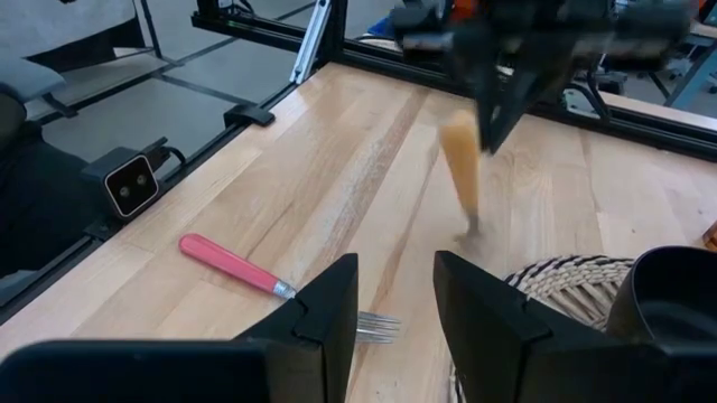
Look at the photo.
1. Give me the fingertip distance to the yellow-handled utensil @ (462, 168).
The gap is 176 mm.
